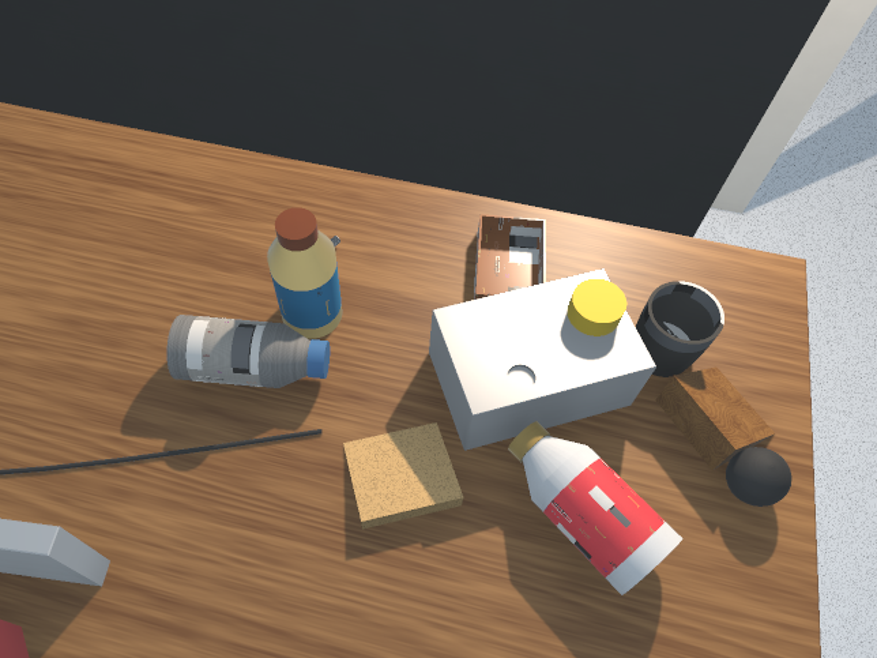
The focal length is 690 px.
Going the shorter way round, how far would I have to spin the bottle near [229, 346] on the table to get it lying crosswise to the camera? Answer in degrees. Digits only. 4
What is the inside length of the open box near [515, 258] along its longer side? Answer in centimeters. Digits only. 8.4
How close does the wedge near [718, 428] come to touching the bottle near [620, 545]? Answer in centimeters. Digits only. 7.6
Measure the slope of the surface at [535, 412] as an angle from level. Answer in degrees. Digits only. 90
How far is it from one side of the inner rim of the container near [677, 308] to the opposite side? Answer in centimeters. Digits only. 5.2
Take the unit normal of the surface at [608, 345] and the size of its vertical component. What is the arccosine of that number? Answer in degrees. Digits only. 0
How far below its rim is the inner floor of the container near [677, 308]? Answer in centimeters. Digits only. 5.0
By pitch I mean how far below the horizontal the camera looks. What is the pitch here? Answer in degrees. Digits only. 57
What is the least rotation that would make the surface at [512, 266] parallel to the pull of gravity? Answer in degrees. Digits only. 90
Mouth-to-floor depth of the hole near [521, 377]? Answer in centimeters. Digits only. 0.3
